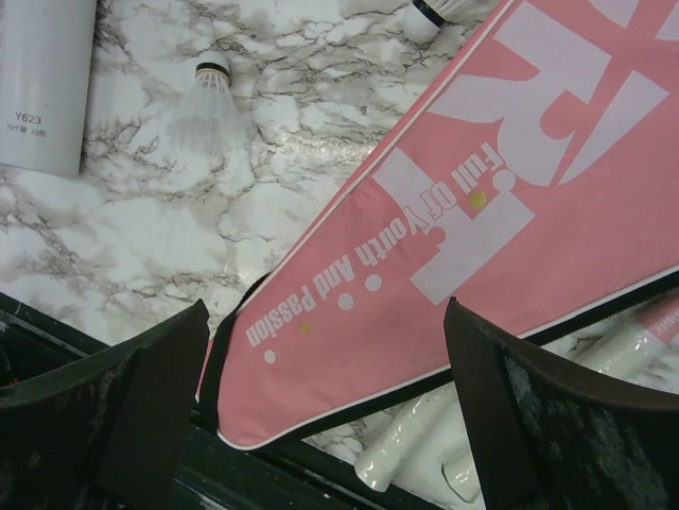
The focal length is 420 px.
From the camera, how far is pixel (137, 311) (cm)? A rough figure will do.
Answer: 41
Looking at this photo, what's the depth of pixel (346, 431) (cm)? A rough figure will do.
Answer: 34
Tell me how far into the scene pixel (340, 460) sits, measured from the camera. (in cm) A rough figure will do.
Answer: 35
